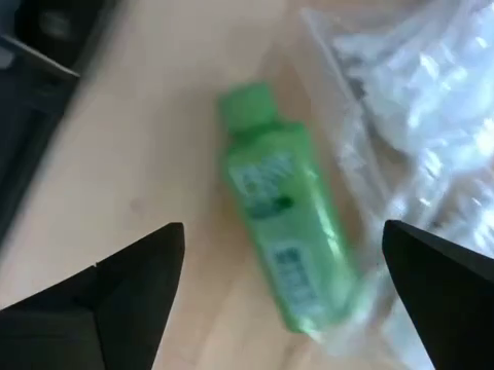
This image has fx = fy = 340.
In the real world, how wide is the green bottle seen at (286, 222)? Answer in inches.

I'd estimate 1.3 inches.

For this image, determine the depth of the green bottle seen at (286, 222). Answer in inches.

Roughly 4.9 inches.

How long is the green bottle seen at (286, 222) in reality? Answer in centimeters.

I make the green bottle seen at (286, 222) about 9.7 centimeters.

